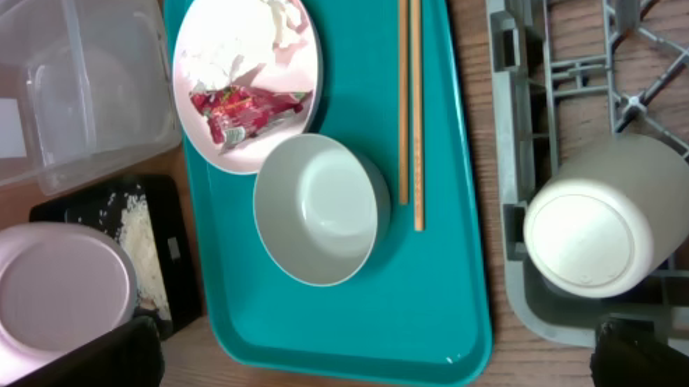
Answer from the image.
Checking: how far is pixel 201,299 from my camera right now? 51.9 centimetres.
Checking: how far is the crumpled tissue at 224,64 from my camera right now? 44.5 centimetres.
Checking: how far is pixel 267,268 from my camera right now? 45.7 centimetres.
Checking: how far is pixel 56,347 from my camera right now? 31.7 centimetres.
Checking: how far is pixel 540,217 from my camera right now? 20.7 centimetres.
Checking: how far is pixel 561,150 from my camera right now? 29.3 centimetres.
